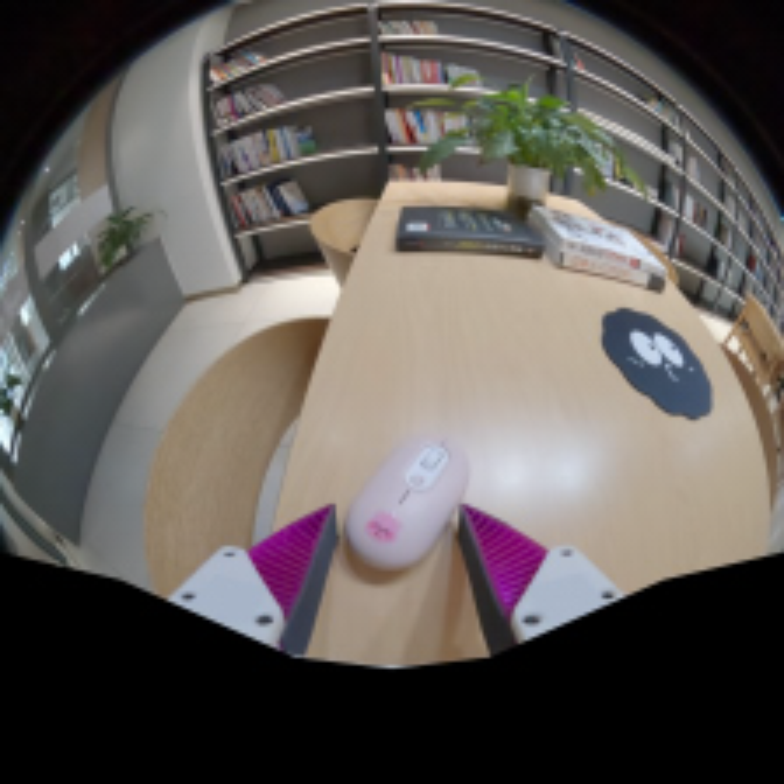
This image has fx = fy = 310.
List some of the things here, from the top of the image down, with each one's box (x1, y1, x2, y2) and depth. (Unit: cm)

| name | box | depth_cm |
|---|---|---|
| white book | [276, 182, 308, 214] | 170.3 |
| wooden chair | [312, 200, 378, 287] | 79.2 |
| black book | [396, 206, 546, 259] | 45.4 |
| white book | [528, 206, 665, 280] | 41.0 |
| white book | [560, 252, 665, 290] | 40.7 |

